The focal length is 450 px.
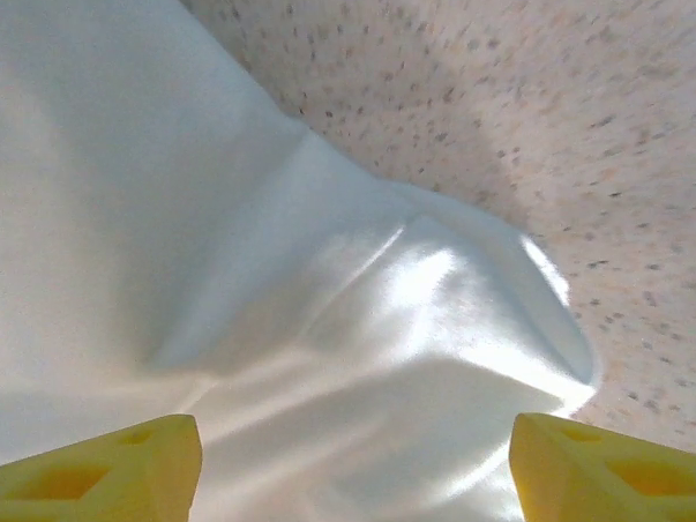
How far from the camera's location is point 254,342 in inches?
6.30

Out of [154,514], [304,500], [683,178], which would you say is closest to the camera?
[154,514]

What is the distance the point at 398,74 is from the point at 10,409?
0.636 feet

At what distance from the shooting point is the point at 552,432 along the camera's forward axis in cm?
7.8

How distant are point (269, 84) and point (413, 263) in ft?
0.262

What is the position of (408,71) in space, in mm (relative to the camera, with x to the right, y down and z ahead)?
(20, -64, 153)

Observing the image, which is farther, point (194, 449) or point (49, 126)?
point (49, 126)

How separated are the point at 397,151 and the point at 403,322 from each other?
5.8cm

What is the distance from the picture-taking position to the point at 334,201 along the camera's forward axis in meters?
0.155

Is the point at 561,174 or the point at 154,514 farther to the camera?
the point at 561,174

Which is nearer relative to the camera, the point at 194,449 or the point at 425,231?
the point at 194,449

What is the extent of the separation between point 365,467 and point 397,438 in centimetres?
1.6

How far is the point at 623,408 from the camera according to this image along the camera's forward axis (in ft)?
0.497

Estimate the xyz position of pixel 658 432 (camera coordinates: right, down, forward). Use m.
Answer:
(0.105, 0.058, 0.151)

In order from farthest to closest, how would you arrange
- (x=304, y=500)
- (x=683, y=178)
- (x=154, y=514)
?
1. (x=304, y=500)
2. (x=683, y=178)
3. (x=154, y=514)

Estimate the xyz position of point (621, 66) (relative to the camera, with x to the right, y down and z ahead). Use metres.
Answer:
(0.088, -0.062, 0.145)

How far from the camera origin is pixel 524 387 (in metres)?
0.152

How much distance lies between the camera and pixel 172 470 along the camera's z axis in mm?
80

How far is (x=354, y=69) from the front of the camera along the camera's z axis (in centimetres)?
15.5

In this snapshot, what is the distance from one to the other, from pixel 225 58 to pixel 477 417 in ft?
0.499

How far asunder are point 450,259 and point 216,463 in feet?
0.376

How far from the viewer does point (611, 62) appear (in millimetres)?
145

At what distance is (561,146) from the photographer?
5.85 inches
